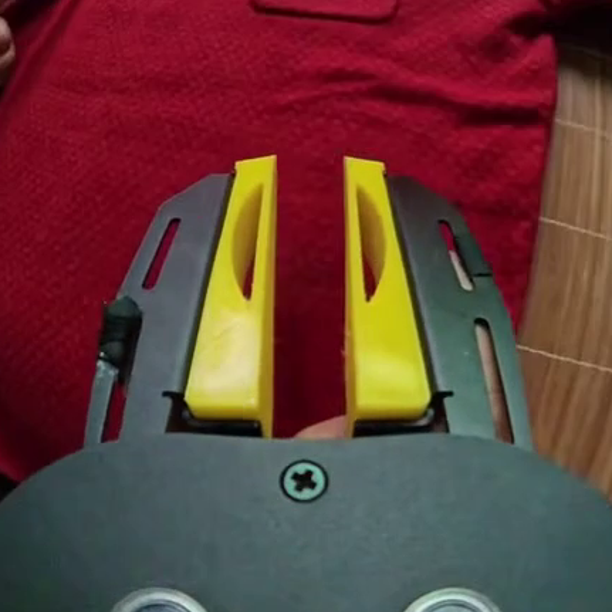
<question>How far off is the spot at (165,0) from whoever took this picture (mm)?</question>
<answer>235 mm.</answer>
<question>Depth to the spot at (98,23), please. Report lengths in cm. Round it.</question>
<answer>24 cm.</answer>
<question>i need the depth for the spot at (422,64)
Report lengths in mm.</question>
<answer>200 mm.</answer>
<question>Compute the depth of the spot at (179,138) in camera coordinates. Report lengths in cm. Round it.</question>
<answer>22 cm.</answer>
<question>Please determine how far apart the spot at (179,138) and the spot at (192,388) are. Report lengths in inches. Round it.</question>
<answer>8 in.</answer>
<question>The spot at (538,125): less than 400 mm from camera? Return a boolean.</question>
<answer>True</answer>
